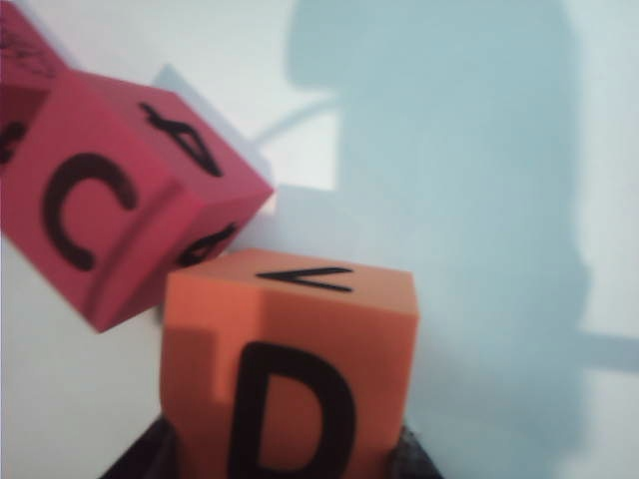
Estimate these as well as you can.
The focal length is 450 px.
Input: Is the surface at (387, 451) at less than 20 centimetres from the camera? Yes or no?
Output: yes
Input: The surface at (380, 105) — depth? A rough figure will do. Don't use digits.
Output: fifteen centimetres
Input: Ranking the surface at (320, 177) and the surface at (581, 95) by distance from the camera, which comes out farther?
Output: the surface at (320, 177)
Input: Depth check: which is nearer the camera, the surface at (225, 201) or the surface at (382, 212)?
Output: the surface at (225, 201)
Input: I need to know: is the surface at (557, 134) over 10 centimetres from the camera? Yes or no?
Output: yes
